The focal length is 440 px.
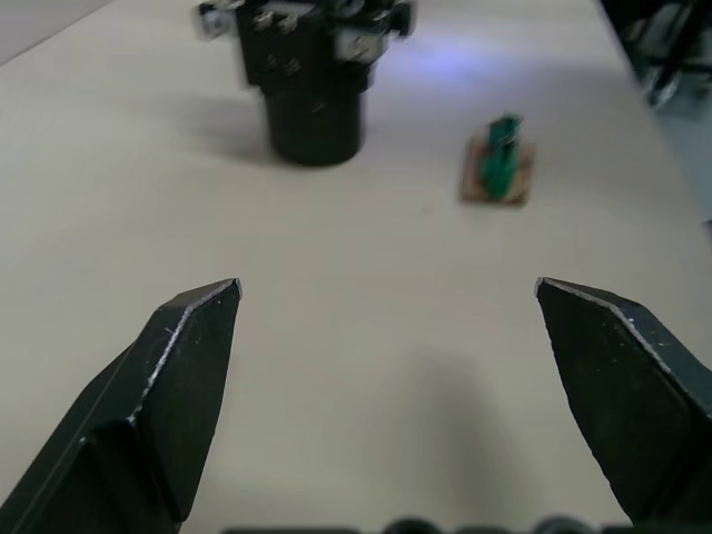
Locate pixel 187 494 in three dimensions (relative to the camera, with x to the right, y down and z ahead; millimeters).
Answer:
(-27, 36, 69)

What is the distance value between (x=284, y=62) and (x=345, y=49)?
0.02 m

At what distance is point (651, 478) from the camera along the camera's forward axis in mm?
63

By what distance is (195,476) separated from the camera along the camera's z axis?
7.2 centimetres

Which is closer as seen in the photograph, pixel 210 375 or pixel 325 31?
pixel 210 375

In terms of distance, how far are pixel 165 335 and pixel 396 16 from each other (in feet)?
0.48

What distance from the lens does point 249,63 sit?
170 mm

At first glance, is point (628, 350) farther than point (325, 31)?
No

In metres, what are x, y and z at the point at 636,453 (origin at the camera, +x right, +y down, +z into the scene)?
(0.043, 0.029, 0.067)

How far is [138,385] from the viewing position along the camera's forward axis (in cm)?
6.0

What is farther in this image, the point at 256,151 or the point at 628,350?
the point at 256,151

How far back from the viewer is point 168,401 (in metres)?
0.06

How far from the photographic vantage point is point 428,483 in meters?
0.10

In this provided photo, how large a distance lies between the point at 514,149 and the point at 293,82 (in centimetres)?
9.8

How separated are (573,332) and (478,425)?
3.9 cm

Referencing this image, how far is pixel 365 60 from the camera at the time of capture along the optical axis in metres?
0.17

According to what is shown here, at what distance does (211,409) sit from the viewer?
0.08 meters

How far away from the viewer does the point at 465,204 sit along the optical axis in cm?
18.4

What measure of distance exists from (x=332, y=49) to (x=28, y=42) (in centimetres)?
22.9

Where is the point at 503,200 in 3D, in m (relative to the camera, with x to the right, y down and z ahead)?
(0.062, -0.029, 0.183)

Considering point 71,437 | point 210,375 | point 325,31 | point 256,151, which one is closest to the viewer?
point 71,437

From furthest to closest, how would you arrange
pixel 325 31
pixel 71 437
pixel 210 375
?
pixel 325 31, pixel 210 375, pixel 71 437

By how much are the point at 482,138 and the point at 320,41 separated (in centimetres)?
9.6
